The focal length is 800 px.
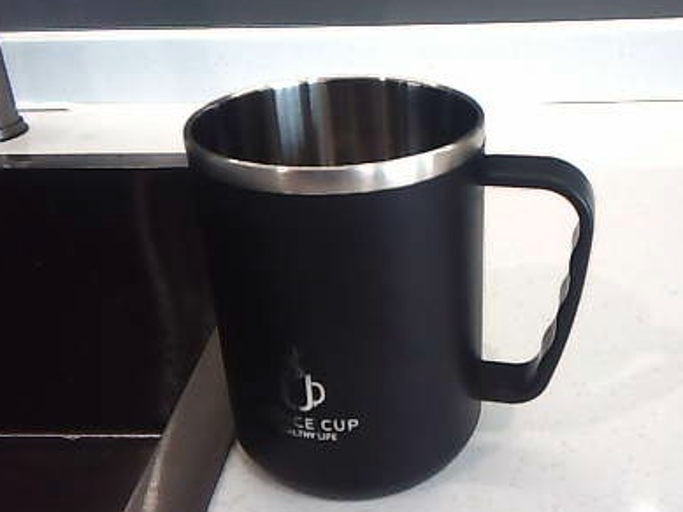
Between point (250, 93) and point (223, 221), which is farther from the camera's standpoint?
point (250, 93)

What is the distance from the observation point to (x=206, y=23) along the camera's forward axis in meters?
0.61

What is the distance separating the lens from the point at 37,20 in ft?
2.02

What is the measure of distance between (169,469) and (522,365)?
11.6 cm

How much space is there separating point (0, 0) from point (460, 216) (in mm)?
522

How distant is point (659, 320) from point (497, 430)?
99 millimetres

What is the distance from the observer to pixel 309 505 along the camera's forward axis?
0.795ft

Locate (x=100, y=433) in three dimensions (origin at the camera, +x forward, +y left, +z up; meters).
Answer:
(0.583, 0.168, -0.125)

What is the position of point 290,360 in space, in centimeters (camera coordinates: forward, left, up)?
(21.7, 1.4, -2.8)

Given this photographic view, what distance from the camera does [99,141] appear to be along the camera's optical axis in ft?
1.83

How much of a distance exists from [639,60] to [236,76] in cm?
29.4

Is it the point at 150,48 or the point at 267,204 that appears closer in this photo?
the point at 267,204

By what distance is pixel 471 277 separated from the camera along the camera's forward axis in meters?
0.23

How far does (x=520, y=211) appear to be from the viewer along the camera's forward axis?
41.9cm

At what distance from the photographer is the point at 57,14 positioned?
0.61 m

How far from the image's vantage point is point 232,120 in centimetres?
23.9

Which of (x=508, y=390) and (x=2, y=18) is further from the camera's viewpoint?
(x=2, y=18)

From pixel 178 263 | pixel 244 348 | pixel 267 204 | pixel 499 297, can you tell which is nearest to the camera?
pixel 267 204

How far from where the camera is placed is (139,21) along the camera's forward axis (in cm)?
61.1

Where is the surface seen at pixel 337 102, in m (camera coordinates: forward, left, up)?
(0.255, 0.001, 0.049)

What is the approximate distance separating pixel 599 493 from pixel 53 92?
0.52m

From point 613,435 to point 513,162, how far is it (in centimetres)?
10.6

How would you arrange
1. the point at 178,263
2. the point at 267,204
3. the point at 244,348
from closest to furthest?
the point at 267,204, the point at 244,348, the point at 178,263
